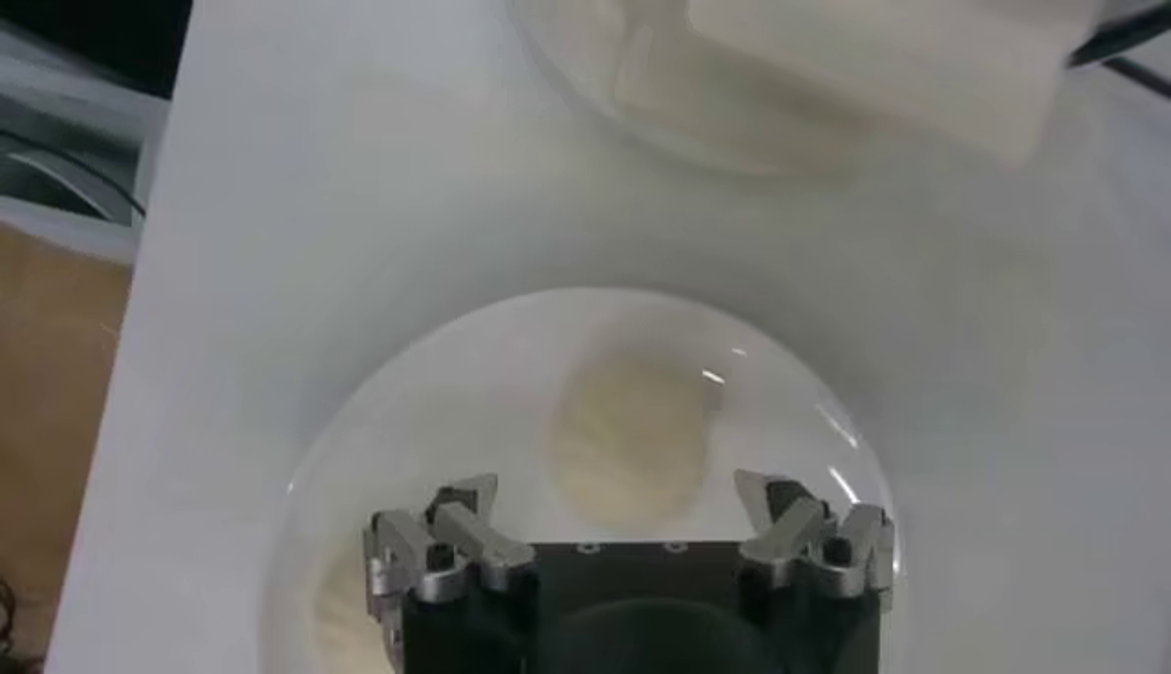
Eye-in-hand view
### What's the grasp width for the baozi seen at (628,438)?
about 0.079 m

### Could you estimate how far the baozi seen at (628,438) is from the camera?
about 0.301 m

